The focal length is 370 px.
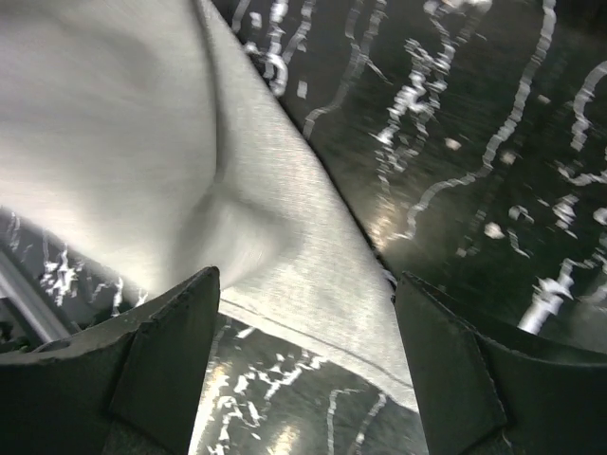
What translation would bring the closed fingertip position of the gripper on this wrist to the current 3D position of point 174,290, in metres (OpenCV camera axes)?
(-0.041, 0.000, -0.030)

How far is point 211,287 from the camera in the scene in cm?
14.0

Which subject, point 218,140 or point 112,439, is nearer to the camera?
point 112,439

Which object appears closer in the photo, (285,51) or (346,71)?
(346,71)

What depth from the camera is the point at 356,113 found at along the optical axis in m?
0.218

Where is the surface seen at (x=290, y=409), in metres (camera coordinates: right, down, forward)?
(-0.011, 0.116, 0.240)

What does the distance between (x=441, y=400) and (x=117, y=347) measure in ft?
0.266

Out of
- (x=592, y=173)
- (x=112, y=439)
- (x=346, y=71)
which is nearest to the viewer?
(x=112, y=439)

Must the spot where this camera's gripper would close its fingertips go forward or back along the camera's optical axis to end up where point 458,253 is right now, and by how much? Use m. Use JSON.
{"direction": "forward", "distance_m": 0.039}

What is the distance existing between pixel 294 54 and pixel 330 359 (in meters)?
0.195

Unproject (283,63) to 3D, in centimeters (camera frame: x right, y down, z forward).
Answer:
(-1.6, -11.2, 24.6)

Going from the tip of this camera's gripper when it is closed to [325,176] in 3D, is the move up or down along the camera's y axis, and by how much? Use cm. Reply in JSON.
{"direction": "up", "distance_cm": 5.3}

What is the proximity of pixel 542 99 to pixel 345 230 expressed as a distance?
11.7 cm

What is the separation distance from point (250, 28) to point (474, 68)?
0.158 meters

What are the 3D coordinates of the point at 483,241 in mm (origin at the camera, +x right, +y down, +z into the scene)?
(87, 5, 182)

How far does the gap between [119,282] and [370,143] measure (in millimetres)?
263

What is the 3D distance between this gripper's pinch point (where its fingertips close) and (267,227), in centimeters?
10.4

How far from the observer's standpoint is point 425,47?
0.649ft

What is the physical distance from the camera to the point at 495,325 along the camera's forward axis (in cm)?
9.0

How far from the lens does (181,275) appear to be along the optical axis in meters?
0.248

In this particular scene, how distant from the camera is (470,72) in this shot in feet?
0.610

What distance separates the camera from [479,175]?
184 millimetres

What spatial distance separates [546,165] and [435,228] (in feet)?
0.189

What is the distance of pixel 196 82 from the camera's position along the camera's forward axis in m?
0.256

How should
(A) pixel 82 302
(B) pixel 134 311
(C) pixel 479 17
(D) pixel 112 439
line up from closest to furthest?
(D) pixel 112 439, (B) pixel 134 311, (C) pixel 479 17, (A) pixel 82 302

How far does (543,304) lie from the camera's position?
0.169m

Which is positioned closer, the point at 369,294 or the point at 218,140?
the point at 369,294
